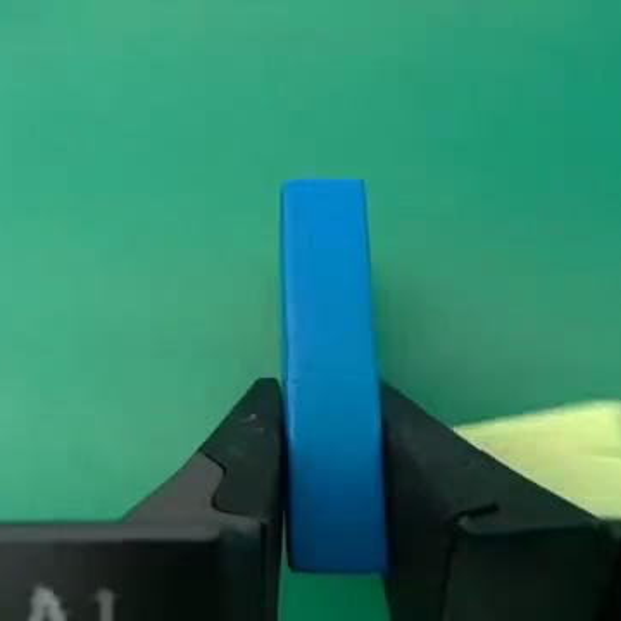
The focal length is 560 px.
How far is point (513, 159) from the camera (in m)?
0.115
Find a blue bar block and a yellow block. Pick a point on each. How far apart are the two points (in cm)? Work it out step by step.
Blue bar block: pixel (325, 295), depth: about 8.4 cm
Yellow block: pixel (573, 457), depth: about 8.5 cm
Difference across the image: about 4.6 cm
Depth difference = 8.5 - 8.4 = 0.1 cm
Distance = sqrt(difference across the image^2 + depth difference^2) = sqrt(4.6^2 + 0.1^2) = 4.6 cm
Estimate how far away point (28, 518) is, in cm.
11.7
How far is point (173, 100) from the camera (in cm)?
13.4
